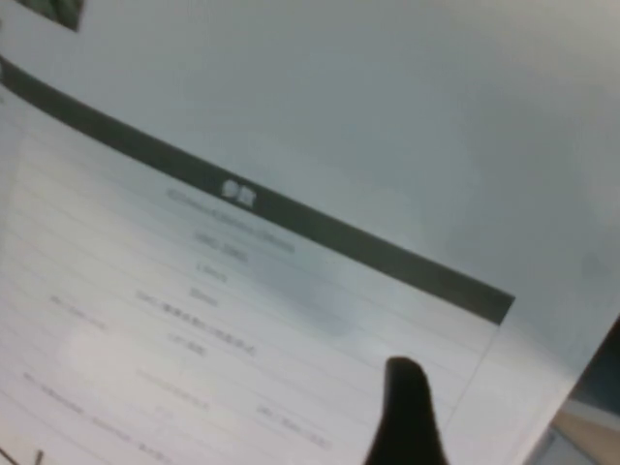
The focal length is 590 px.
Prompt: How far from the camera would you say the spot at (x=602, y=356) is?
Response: I'd estimate 12.7 centimetres.

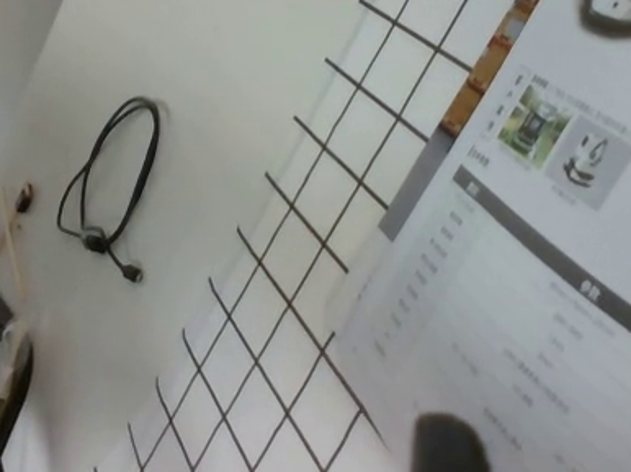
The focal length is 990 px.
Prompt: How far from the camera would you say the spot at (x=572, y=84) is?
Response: I'd estimate 40.5 centimetres.

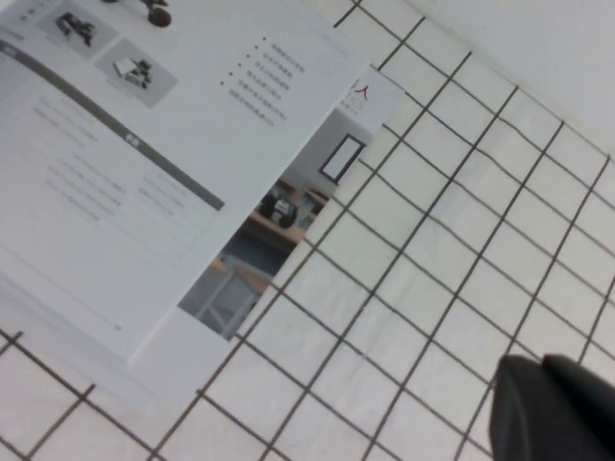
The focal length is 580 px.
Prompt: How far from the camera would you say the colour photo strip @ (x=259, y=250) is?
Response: I'd estimate 36.2 centimetres.

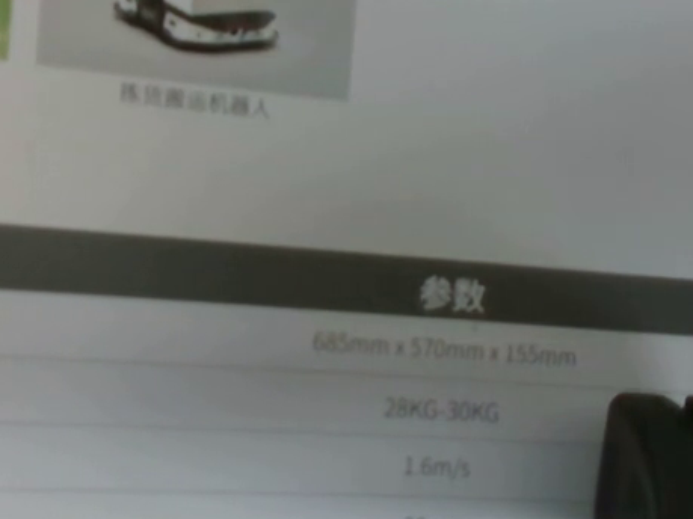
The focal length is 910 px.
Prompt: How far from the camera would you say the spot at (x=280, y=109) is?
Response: I'd estimate 11.1 centimetres.

